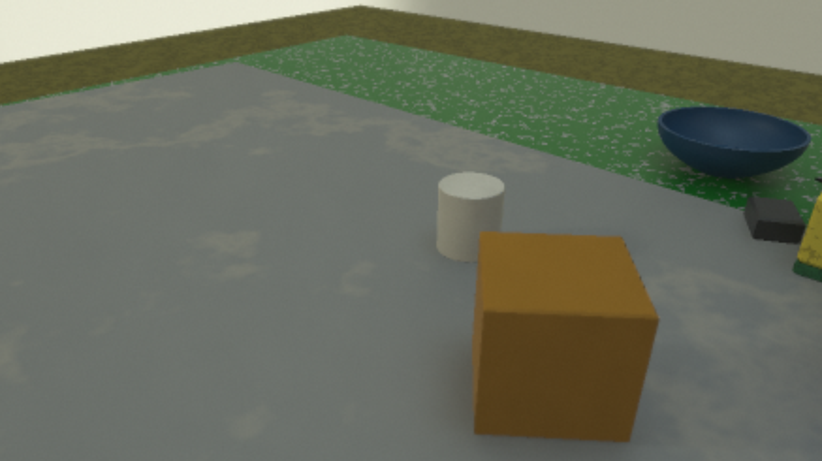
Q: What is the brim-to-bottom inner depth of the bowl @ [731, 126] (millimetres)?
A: 21 mm
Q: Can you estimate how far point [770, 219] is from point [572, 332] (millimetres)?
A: 192 mm
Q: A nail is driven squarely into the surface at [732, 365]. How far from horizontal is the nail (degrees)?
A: 90 degrees
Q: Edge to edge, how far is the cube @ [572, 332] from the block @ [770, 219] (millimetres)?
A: 134 mm
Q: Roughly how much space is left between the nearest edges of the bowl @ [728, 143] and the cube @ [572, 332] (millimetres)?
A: 184 mm
